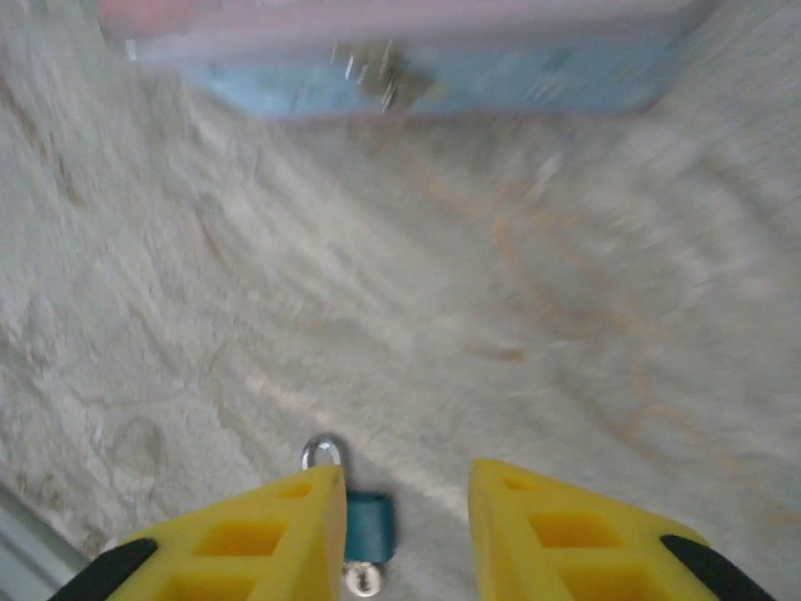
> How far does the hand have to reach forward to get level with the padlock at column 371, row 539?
6.5 centimetres
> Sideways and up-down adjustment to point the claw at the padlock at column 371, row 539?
left by 1.3 centimetres; down by 9.6 centimetres
